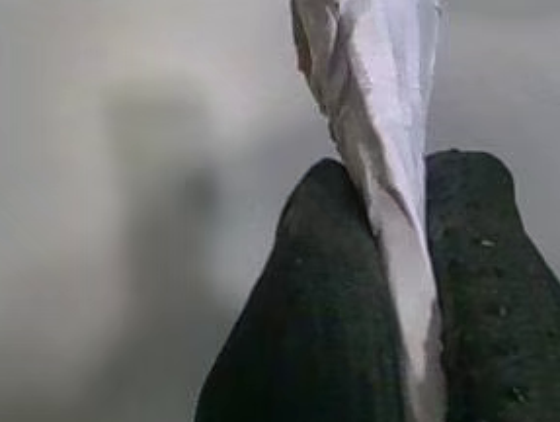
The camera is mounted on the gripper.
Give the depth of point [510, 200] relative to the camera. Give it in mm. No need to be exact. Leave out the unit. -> 78
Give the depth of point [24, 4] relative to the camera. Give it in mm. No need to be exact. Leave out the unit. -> 224
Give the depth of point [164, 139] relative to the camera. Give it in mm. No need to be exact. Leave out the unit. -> 205
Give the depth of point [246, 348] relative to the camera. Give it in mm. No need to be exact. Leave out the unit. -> 69
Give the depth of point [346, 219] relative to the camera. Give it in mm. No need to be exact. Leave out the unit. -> 76
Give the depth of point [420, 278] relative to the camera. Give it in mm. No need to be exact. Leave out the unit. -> 71
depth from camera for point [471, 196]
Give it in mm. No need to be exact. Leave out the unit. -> 78
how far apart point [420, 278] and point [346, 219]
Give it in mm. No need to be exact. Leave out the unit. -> 10
